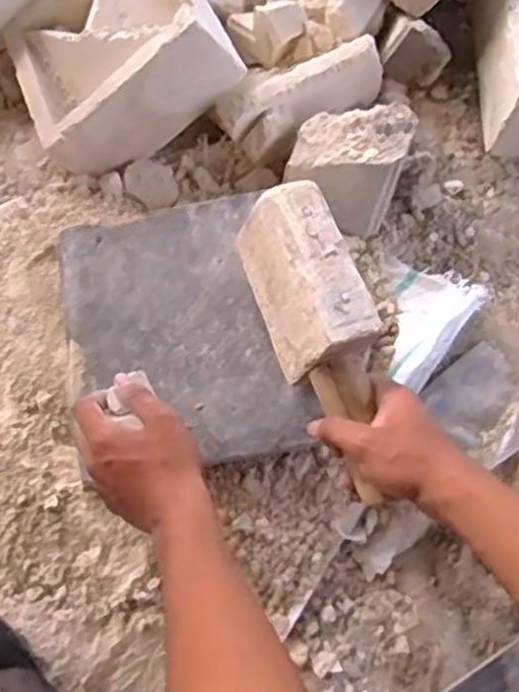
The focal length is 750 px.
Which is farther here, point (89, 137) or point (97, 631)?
point (89, 137)

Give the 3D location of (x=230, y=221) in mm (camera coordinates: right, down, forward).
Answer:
(-28, -118, 708)

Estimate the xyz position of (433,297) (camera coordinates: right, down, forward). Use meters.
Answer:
(0.169, -0.048, 0.746)

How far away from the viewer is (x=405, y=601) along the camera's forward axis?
668 millimetres

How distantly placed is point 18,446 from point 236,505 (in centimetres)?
19.5

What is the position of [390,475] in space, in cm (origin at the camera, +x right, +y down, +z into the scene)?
(9.0, 9.0, 53.2)

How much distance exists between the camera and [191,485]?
528 mm

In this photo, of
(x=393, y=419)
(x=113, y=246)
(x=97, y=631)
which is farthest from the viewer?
(x=113, y=246)

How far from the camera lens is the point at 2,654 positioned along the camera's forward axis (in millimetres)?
575

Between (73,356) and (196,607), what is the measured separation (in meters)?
0.315

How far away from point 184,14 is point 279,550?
486 mm

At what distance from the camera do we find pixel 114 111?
726mm

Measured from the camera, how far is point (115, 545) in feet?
2.074

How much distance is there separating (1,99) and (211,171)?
26.2 centimetres

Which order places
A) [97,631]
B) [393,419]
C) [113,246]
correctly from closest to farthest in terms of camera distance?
[393,419]
[97,631]
[113,246]

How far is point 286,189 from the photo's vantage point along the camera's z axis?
58.7 centimetres

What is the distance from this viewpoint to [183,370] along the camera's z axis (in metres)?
0.663

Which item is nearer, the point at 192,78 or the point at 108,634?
the point at 108,634

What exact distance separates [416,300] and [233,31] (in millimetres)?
351

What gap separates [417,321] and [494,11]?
0.346m

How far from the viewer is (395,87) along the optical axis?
83.0 centimetres

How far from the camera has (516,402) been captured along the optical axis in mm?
718
